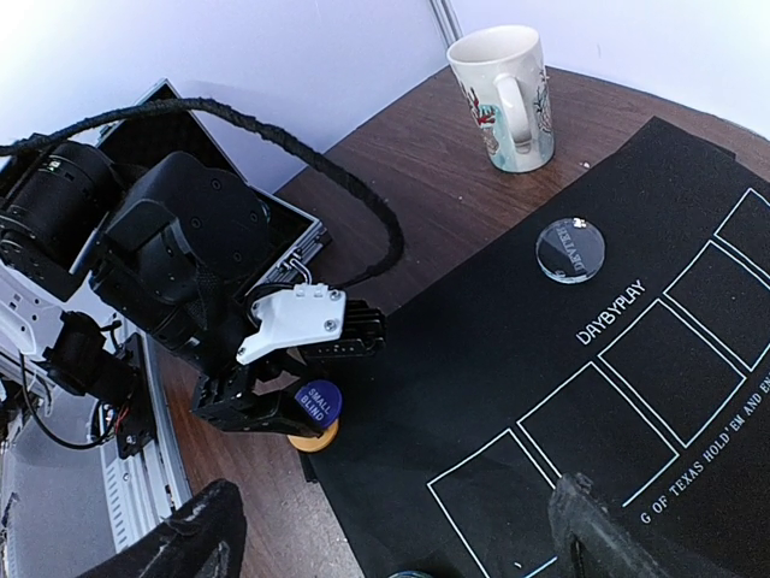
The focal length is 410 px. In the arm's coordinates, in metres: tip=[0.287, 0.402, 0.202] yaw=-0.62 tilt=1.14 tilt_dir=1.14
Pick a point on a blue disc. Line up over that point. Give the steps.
Blue disc: at (319, 397)
Where the gripper would land: (504, 538)
Error right in the image ≈ -0.134 m
Error up in the image ≈ 0.123 m
Image right, in the arm's axes = (cos(yaw), sin(yaw)) = (cos(-0.62), sin(-0.62)) = (0.814, -0.581)
Image up, in the arm's axes = (-sin(yaw), cos(yaw)) = (0.581, 0.814)
Move = error right · image right + error up · image up = -0.134 · (0.814, -0.581) + 0.123 · (0.581, 0.814) = (-0.038, 0.178) m
New position = tip + move = (0.287, 0.402) + (-0.038, 0.178) = (0.249, 0.580) m
Distance to move = √((-0.038)² + 0.178²) = 0.182 m
Lined up already (within 0.02 m)? 0.182 ≥ 0.02, so no
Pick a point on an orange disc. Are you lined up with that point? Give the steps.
Orange disc: at (306, 444)
Where the gripper would land: (504, 538)
Error right in the image ≈ -0.148 m
Error up in the image ≈ 0.085 m
Image right, in the arm's axes = (cos(yaw), sin(yaw)) = (cos(-0.62), sin(-0.62)) = (0.814, -0.581)
Image up, in the arm's axes = (-sin(yaw), cos(yaw)) = (0.581, 0.814)
Move = error right · image right + error up · image up = -0.148 · (0.814, -0.581) + 0.085 · (0.581, 0.814) = (-0.071, 0.155) m
New position = tip + move = (0.287, 0.402) + (-0.071, 0.155) = (0.216, 0.557) m
Distance to move = √((-0.071)² + 0.155²) = 0.170 m
Lined up (within 0.02 m)? 0.170 ≥ 0.02, so no
